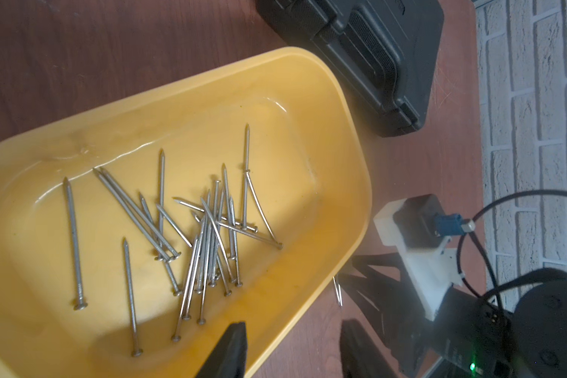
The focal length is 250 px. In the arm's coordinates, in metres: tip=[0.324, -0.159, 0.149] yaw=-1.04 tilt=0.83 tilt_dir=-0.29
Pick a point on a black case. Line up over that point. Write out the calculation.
Black case: pixel (353, 5)
Spot straight below the gripper: (191, 264)
Offset right in the image: about 0.118 m
Offset up in the image: about 0.211 m
Image right, in the arm's axes = (cos(yaw), sin(yaw)) = (cos(-1.04), sin(-1.04)) = (0.506, -0.862)
Image up, in the arm's axes = (-sin(yaw), cos(yaw)) = (0.862, 0.506)
Move = offset right * image right + offset up * image up = 0.118 * (0.506, -0.862) + 0.211 * (0.862, 0.506) = (0.242, 0.005) m
Goal = tip + move = (0.324, -0.159) + (0.242, 0.005) = (0.566, -0.154) m
Length of the move = sqrt(0.242^2 + 0.005^2) = 0.242 m
Lined up before moving (within 0.02 m)? 0.242 >= 0.02, so no
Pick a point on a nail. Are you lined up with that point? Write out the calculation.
Nail: pixel (81, 303)
Spot straight below the gripper: (191, 264)
Offset right in the image: about -0.066 m
Offset up in the image: about -0.013 m
Image right, in the arm's axes = (cos(yaw), sin(yaw)) = (cos(-1.04), sin(-1.04)) = (0.506, -0.862)
Image up, in the arm's axes = (-sin(yaw), cos(yaw)) = (0.862, 0.506)
Move = offset right * image right + offset up * image up = -0.066 * (0.506, -0.862) + (-0.013) * (0.862, 0.506) = (-0.045, 0.050) m
Goal = tip + move = (0.324, -0.159) + (-0.045, 0.050) = (0.279, -0.109) m
Length of the move = sqrt((-0.045)^2 + 0.050^2) = 0.067 m
Lined up (within 0.02 m)? 0.067 >= 0.02, so no
